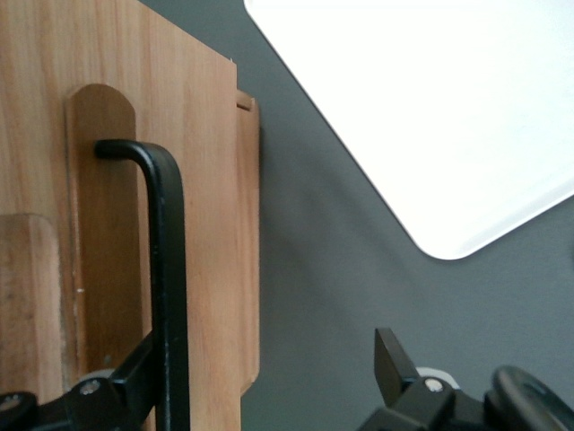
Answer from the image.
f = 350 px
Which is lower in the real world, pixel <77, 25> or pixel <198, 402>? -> pixel <198, 402>
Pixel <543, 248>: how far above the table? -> 0 mm
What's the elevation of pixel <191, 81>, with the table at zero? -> 210 mm
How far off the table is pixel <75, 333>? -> 287 mm
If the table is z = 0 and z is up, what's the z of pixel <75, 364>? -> 288 mm
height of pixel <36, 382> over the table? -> 294 mm
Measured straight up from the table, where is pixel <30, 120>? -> 294 mm
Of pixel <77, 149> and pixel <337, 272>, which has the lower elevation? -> pixel <337, 272>
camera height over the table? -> 369 mm
